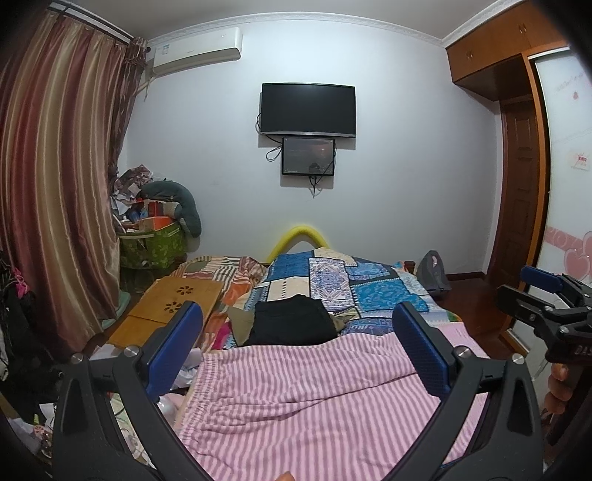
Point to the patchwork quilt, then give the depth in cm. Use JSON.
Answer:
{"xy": [370, 284], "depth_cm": 90.1}

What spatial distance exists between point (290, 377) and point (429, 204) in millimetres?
1910

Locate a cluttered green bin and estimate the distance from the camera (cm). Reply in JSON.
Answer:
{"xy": [155, 248], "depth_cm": 141.9}

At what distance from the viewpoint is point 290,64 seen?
4.813 ft

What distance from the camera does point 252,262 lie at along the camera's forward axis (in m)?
1.269

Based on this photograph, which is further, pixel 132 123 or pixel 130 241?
pixel 132 123

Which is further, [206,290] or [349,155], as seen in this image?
[349,155]

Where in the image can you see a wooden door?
(521, 185)

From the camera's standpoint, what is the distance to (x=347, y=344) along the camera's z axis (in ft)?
1.715

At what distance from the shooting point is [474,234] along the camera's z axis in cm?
185.3

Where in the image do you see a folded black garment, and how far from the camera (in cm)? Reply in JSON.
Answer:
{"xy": [292, 322], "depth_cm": 62.8}

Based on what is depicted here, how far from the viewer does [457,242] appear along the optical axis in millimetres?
1881

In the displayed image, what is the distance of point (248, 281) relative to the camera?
1.171 metres

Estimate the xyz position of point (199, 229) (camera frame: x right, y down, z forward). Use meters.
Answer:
(-0.817, -0.076, 1.780)

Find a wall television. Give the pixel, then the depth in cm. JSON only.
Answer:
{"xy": [309, 108], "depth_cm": 152.1}

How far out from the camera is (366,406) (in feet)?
1.048

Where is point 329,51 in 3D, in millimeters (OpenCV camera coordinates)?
(274, -1570, 1419)

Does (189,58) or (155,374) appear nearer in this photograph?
(155,374)

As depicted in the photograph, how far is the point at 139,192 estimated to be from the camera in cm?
153.4

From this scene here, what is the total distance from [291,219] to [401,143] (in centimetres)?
113.6

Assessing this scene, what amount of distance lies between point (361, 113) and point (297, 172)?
0.735 m

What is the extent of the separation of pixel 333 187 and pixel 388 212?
0.522 m

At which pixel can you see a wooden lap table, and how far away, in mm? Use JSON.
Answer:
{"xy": [170, 307], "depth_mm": 771}
